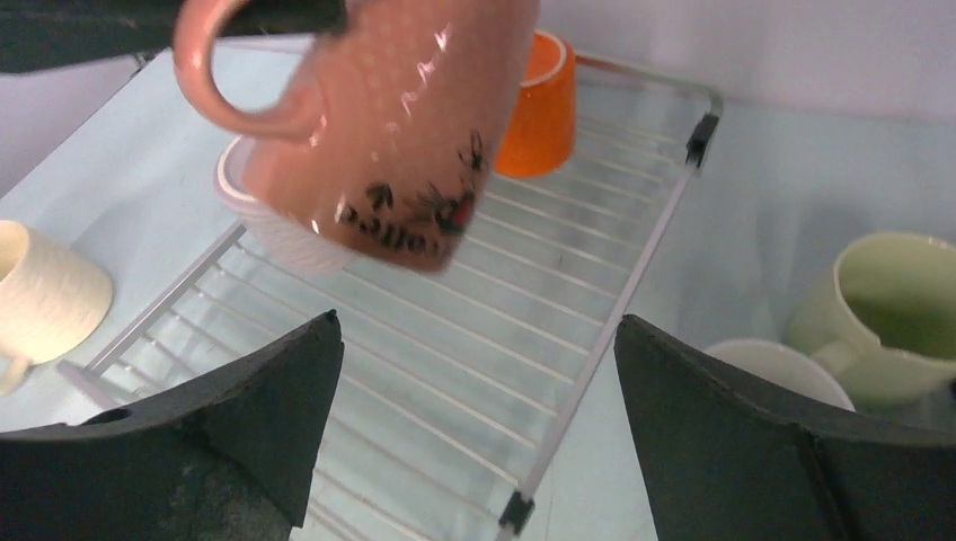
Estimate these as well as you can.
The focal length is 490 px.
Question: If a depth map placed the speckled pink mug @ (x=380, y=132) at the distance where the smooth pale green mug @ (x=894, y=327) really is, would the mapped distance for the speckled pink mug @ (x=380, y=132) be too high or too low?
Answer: too high

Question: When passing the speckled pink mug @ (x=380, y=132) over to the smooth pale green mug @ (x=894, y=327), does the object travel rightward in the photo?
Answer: yes

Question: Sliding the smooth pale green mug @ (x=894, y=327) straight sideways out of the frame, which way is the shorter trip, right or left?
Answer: right

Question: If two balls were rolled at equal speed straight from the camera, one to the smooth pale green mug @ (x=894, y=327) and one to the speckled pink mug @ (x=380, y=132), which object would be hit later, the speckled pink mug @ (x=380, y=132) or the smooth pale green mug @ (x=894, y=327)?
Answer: the smooth pale green mug

